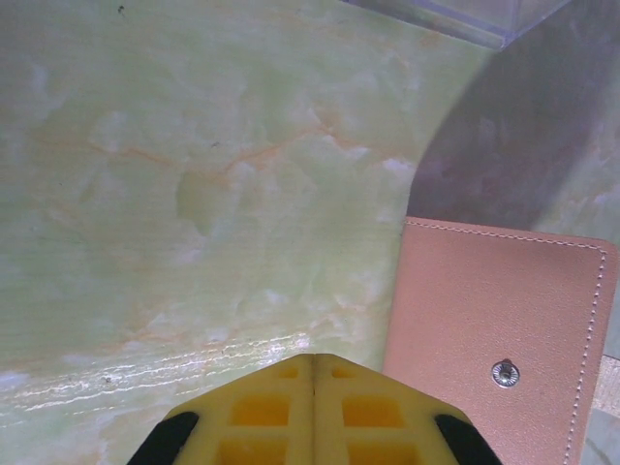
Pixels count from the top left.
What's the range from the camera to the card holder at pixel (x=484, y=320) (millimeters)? approx. 141 mm
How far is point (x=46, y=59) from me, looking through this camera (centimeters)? approx. 9.8 cm
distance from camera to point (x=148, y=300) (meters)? approx. 0.119 m
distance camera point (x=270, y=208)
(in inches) approx. 5.3 in
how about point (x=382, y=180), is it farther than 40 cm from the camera no
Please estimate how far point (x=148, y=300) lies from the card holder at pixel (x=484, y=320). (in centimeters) approx. 11.9 cm
